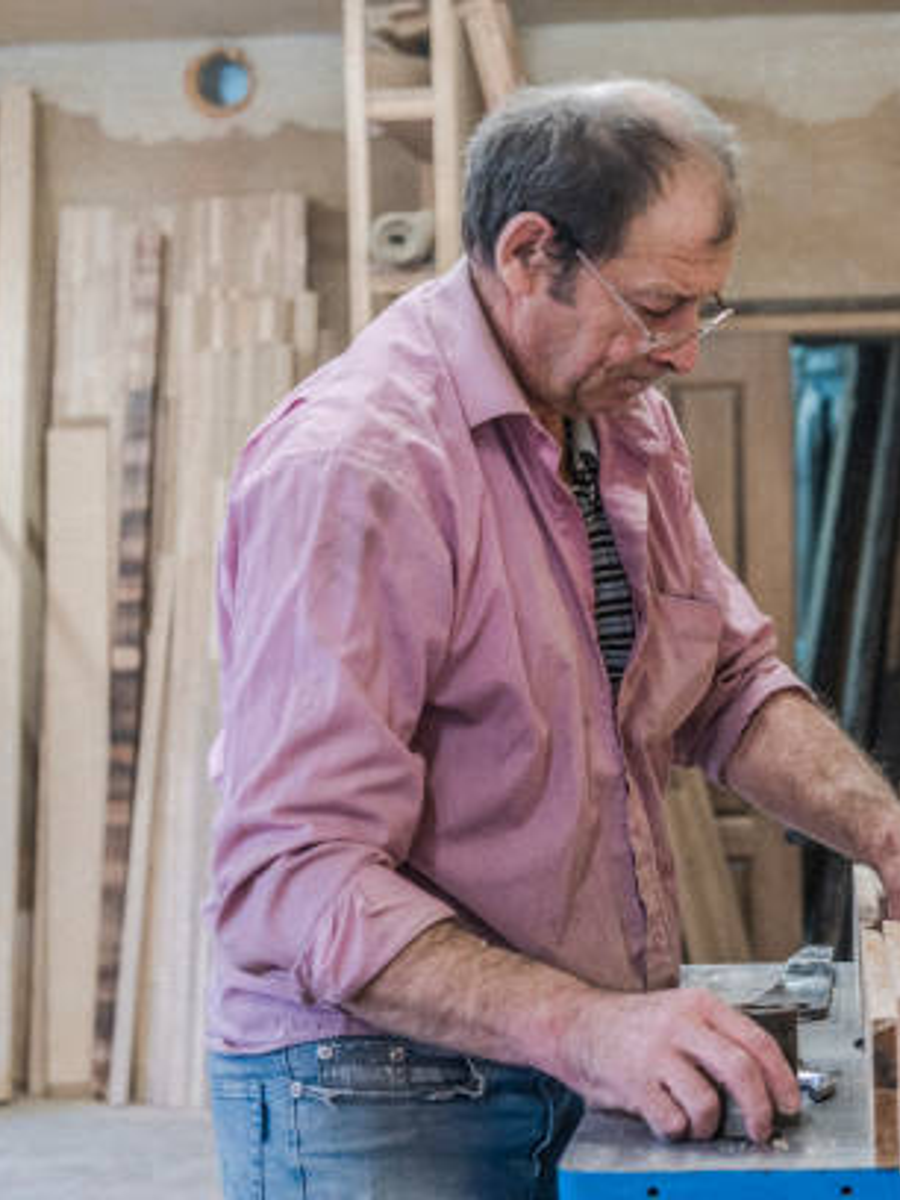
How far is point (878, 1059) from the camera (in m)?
1.180
